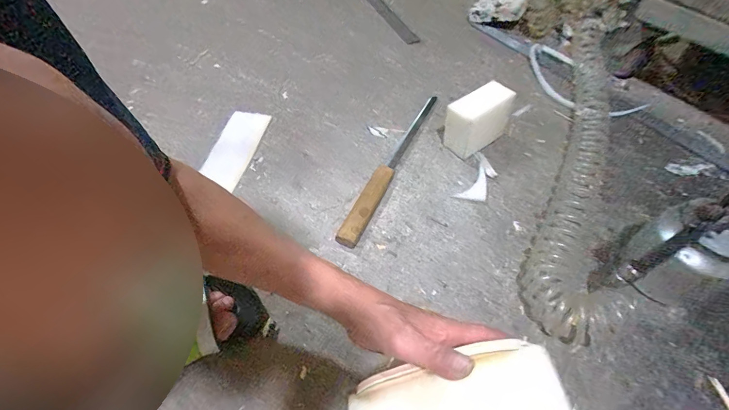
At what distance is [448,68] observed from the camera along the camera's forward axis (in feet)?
3.736

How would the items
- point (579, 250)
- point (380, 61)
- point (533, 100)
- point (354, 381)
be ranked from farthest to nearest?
point (380, 61) → point (533, 100) → point (579, 250) → point (354, 381)

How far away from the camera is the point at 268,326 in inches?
18.29

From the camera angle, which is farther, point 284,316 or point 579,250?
point 579,250

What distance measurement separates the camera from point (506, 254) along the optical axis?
1.748 ft

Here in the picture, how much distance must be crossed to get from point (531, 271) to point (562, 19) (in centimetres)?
72.0

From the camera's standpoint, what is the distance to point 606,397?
42.3cm

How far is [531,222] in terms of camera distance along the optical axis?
0.563 meters

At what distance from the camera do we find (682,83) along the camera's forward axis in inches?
30.03

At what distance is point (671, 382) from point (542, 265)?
0.622ft

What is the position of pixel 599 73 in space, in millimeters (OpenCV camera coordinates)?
(494, -277, 748)

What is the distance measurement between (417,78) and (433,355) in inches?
26.36

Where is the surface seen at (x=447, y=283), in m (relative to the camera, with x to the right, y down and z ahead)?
(0.117, 0.112, 0.505)

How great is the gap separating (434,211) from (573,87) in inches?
19.80

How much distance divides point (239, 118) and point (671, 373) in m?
0.794

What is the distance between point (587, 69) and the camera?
2.559ft

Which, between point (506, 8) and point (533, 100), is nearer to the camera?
point (533, 100)

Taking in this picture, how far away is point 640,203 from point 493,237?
24.4 cm

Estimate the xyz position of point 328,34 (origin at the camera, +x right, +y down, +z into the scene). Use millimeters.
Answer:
(-102, -485, 1013)

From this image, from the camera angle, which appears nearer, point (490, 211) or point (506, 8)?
point (490, 211)

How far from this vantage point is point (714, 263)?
0.415 m

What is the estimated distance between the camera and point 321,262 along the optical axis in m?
0.329

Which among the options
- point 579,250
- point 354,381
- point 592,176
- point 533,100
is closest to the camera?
point 354,381
